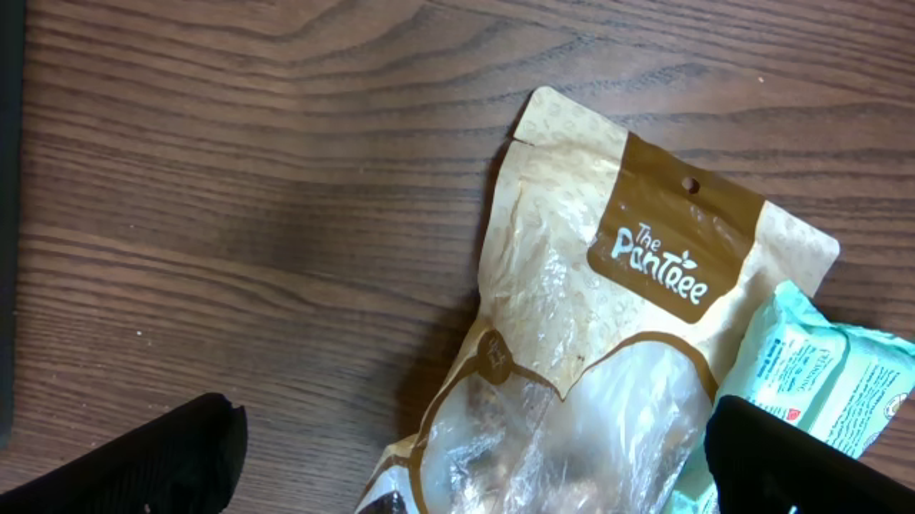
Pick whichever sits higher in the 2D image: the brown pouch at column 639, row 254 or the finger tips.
the brown pouch at column 639, row 254

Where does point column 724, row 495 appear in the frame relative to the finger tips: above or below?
below

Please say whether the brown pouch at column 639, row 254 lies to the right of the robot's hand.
yes

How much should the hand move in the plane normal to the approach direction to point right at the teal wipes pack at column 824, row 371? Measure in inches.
right 5.7 inches; down 1.9 inches

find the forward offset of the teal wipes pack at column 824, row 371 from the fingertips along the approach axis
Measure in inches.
2.8 inches

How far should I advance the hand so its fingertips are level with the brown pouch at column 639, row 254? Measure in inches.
3.7 inches

